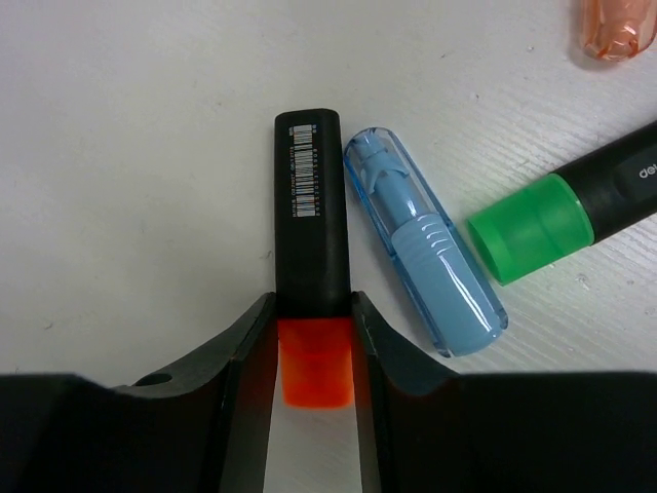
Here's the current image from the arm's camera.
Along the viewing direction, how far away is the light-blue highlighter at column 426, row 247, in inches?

Its depth is about 5.4 inches.

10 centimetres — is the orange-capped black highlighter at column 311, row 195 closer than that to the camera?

No.

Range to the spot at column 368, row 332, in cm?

The camera is 10.1 centimetres from the spot at column 368, row 332.

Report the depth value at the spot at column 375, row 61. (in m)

It's about 0.152 metres away.

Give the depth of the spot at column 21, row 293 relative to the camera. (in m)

It's about 0.176 metres away.

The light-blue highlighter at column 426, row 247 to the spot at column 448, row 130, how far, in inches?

About 1.8 inches.

